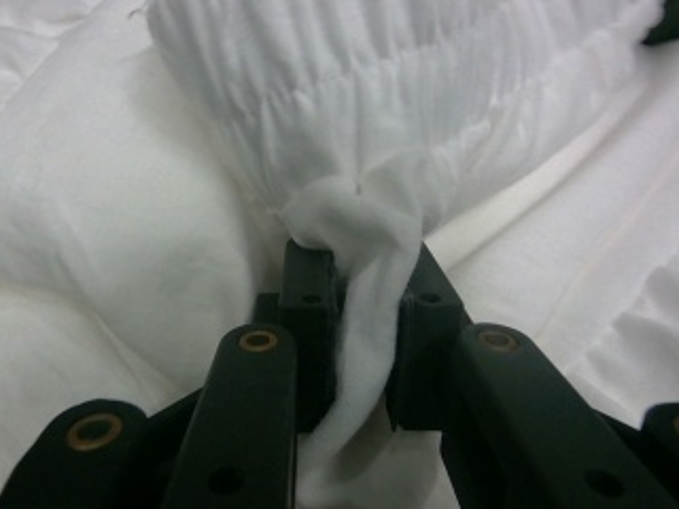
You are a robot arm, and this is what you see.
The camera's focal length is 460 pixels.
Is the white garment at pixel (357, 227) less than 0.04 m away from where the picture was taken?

nope

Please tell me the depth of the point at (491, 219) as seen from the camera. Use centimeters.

12.9 cm

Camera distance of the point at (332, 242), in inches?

3.6 in

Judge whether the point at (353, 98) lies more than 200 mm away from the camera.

nope

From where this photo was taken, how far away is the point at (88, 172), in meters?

0.118 m

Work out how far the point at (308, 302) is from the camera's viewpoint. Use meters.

0.080 m

